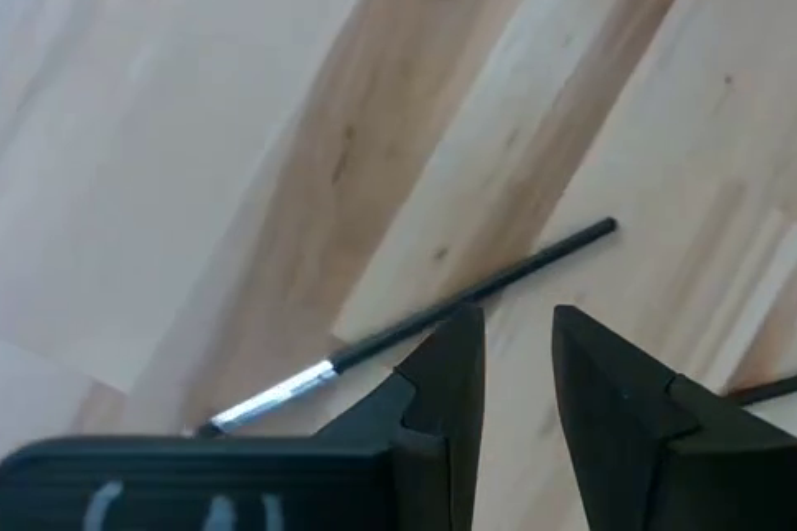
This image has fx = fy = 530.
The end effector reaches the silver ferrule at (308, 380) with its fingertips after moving 65 millimetres to the left, 46 millimetres down and 49 millimetres forward.
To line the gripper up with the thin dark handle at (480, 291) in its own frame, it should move 10 millimetres to the left and 21 millimetres down.
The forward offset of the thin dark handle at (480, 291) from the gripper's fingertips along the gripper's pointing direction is 63 millimetres.
